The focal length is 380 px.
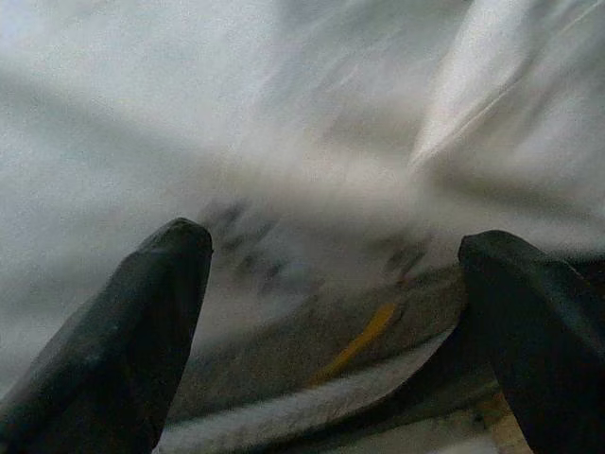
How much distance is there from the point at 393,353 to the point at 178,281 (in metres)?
0.209

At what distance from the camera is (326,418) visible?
0.271m

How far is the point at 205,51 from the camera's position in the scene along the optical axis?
9.5 centimetres

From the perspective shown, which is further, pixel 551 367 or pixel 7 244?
pixel 7 244

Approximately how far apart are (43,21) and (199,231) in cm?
5.9

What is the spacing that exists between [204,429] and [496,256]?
209 mm

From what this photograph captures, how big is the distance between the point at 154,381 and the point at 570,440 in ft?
0.232

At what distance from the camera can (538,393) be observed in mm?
70

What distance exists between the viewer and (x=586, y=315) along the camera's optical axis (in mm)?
62

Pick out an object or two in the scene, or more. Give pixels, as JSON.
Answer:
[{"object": "blurred pillow", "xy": [235, 114]}]

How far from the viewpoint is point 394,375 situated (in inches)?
10.67

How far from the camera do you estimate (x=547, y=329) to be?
0.066 m

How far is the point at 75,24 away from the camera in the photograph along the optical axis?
0.088 m

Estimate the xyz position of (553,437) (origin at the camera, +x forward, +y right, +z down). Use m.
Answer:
(0.067, 0.043, 0.037)

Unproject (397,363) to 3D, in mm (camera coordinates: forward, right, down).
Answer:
(264, 64, 96)

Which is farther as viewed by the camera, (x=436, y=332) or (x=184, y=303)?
(x=436, y=332)

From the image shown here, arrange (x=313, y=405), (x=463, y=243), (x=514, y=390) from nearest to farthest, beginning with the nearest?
(x=514, y=390) < (x=463, y=243) < (x=313, y=405)

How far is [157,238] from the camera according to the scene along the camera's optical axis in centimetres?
8.3
